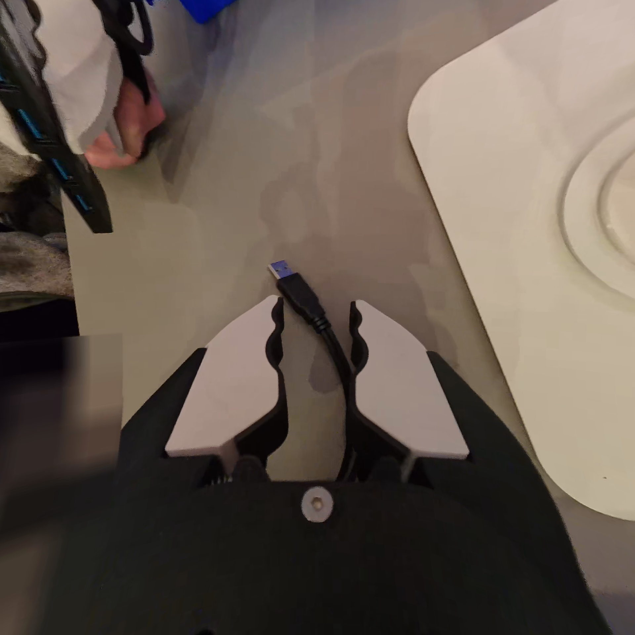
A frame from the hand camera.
The depth of the bench at <240, 137> is 7.5 inches.
The surface at <222, 386> lies at roughly 3.1 inches from the camera.
The distance between the lens and the surface at <513, 41> is 5.2 inches.
